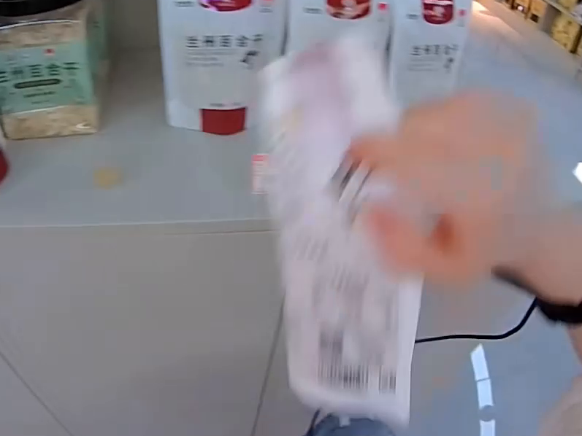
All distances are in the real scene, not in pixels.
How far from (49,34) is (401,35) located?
1.279ft

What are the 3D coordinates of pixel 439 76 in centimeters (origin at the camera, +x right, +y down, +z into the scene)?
(19.3, -17.9, 53.5)

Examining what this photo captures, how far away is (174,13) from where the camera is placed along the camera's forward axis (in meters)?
0.412

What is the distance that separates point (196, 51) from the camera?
439mm

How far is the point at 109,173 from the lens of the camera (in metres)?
0.432

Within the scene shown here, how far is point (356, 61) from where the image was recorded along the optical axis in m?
0.483

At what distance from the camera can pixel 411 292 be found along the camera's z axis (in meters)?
0.209

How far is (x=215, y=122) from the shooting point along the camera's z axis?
492mm

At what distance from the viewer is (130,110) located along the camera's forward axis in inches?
20.54

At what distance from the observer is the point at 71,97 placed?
0.428m

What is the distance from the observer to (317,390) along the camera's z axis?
0.825 ft

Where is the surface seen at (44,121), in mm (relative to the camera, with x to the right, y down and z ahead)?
(-275, -106, 439)

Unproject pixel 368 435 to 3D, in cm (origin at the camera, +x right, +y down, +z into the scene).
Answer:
(13.3, 36.5, 68.3)
